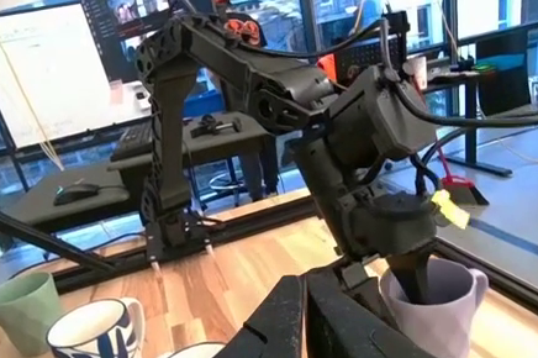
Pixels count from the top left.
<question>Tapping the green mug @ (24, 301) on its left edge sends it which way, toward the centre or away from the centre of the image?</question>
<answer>toward the centre</answer>
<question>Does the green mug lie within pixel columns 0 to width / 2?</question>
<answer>yes</answer>
